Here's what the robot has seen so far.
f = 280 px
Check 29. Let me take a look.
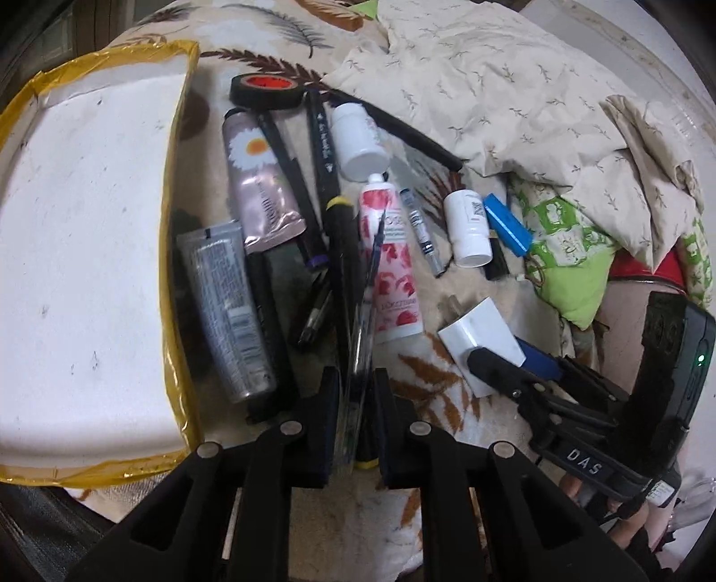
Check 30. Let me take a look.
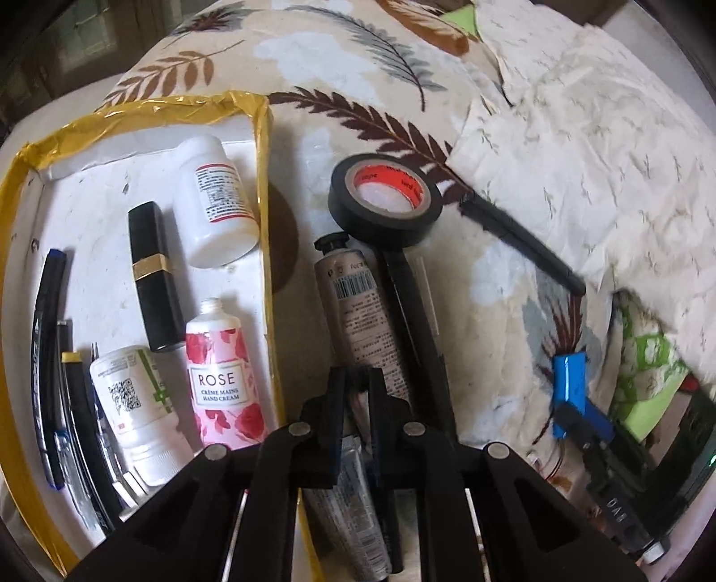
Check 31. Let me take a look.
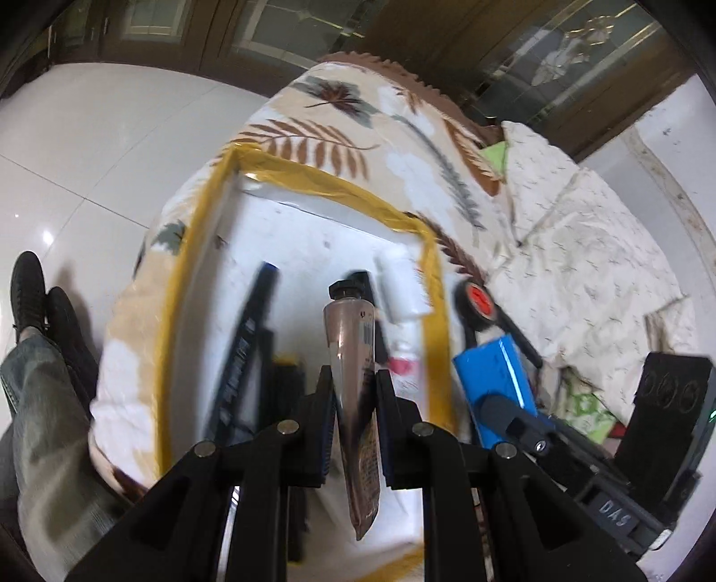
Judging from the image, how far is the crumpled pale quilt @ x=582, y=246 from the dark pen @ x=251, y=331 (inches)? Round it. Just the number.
19
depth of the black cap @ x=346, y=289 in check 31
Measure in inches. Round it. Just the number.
5
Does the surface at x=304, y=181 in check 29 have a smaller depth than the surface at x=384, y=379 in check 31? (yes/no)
no
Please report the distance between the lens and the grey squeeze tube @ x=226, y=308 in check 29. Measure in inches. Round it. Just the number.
5
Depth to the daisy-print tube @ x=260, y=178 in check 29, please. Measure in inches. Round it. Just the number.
5
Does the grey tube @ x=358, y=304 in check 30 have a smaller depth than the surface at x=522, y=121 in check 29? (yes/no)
yes
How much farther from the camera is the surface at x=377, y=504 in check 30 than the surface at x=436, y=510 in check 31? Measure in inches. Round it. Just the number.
3
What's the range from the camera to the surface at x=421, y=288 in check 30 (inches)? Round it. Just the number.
6
